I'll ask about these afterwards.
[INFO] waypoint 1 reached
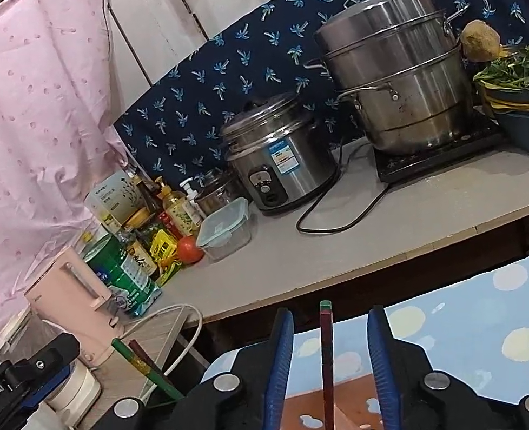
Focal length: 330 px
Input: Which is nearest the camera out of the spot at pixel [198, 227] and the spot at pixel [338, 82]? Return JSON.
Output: {"result": "spot at pixel [338, 82]"}
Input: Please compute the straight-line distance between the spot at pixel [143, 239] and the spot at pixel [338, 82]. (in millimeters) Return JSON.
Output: {"result_mm": 725}
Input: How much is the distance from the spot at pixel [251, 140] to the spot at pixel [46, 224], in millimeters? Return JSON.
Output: {"result_mm": 639}
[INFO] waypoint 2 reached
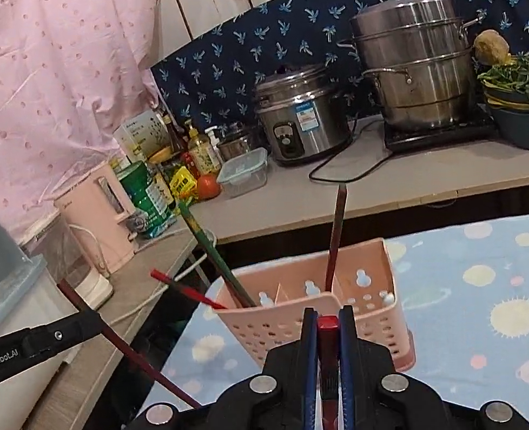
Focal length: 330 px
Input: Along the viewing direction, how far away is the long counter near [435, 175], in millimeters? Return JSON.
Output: {"result_mm": 612}
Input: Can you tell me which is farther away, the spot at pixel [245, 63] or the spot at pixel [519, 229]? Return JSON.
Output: {"result": "spot at pixel [245, 63]"}
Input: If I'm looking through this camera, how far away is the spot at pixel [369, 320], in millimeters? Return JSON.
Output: {"result_mm": 295}
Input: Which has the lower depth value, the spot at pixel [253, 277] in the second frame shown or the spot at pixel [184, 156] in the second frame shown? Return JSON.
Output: {"result": "spot at pixel [253, 277] in the second frame shown"}
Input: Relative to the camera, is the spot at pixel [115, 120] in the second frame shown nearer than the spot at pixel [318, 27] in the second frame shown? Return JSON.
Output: {"result": false}
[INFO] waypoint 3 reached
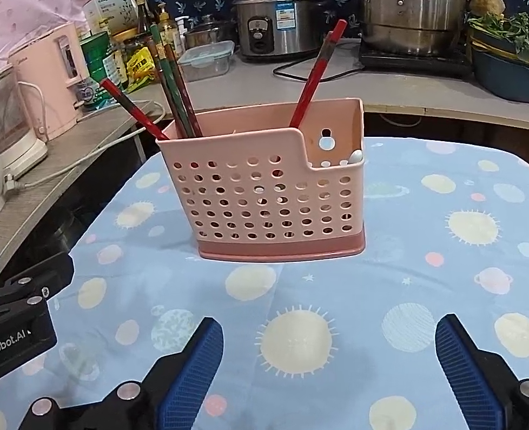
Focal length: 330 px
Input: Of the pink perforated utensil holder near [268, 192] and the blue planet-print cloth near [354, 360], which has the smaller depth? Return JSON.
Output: {"result": "blue planet-print cloth"}
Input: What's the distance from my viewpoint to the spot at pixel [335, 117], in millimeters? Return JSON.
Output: {"result_mm": 307}
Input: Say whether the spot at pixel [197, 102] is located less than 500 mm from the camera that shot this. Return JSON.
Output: {"result": false}
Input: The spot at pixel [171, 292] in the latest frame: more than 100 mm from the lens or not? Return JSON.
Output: {"result": true}
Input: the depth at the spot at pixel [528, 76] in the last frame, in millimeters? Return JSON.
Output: {"result_mm": 488}
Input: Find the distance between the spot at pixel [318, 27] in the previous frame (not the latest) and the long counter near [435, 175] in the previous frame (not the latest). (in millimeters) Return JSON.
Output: {"result_mm": 679}
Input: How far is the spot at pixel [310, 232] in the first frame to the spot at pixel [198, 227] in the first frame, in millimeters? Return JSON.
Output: {"result_mm": 486}
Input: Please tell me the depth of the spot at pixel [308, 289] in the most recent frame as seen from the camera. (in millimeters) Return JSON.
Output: {"result_mm": 311}
